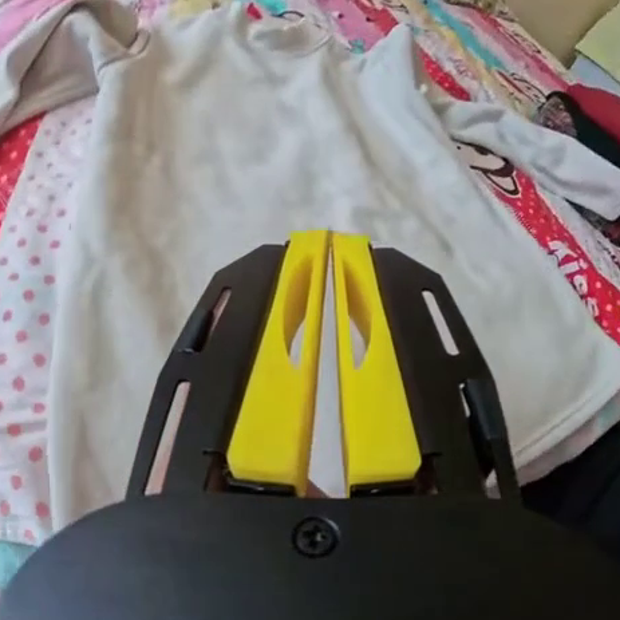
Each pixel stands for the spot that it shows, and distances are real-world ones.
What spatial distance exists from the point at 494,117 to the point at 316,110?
12.43 inches

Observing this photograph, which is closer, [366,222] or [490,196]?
[366,222]

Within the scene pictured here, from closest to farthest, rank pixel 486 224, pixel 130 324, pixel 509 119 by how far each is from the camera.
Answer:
pixel 130 324, pixel 486 224, pixel 509 119

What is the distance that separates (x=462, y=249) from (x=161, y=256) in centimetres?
29.0

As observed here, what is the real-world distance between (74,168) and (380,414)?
0.354 m

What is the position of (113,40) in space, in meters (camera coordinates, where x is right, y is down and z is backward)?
(-0.219, -0.276, -0.308)

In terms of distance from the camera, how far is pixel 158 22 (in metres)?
0.449

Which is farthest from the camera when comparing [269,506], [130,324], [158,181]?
[158,181]

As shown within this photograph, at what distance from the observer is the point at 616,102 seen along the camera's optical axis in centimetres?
54.3

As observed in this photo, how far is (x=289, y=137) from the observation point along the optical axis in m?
0.389

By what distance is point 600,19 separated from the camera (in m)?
1.352

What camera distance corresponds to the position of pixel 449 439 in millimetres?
71

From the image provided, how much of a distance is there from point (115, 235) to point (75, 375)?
0.110m

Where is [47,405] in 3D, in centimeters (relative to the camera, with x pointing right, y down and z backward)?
(-16.5, 6.6, -20.8)

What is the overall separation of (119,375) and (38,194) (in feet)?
0.622

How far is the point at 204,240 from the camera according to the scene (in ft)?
0.976

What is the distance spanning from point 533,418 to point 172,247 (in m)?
0.331

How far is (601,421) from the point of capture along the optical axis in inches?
14.00

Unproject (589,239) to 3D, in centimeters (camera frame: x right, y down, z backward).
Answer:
(43.4, -9.5, -48.3)

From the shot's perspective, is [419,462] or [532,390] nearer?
[419,462]

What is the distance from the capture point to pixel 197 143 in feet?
1.151

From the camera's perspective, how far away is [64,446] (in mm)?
200

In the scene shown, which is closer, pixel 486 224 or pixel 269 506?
pixel 269 506
